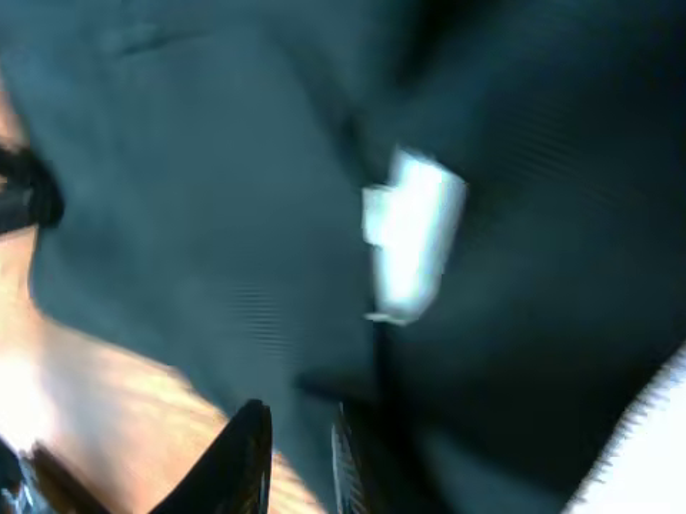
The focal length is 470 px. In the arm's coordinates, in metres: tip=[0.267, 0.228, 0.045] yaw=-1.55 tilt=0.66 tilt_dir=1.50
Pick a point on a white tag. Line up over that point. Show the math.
White tag: at (412, 236)
Going straight down, the gripper lands at: (401, 333)
Gap right in the picture ≈ 0.001 m
Gap up in the picture ≈ 0.029 m
Picture right, in the arm's axes = (cos(yaw), sin(yaw)) = (cos(-1.55), sin(-1.55)) = (0.021, -1.000)
Picture up, in the arm's axes = (-sin(yaw), cos(yaw)) = (1.000, 0.021)
Move = gap right × picture right + gap up × picture up = 0.001 × (0.021, -1.000) + 0.029 × (1.000, 0.021) = (0.029, 0.000) m
Goal = tip + move = (0.267, 0.228) + (0.029, 0.000) = (0.296, 0.228) m
Length of the move = √(0.029² + 0.000²) = 0.029 m
Already lined up (within 0.02 m)? 0.029 ≥ 0.02, so no
